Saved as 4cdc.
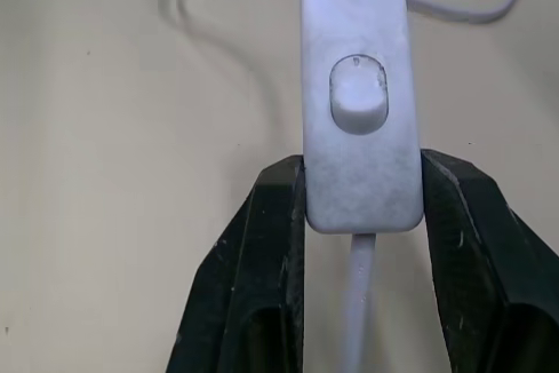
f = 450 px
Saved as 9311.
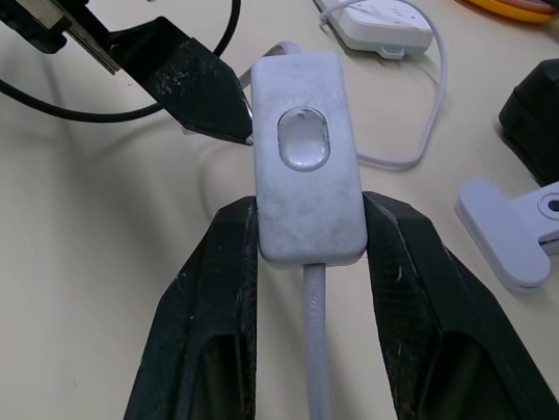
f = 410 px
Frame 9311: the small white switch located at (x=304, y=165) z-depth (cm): 10
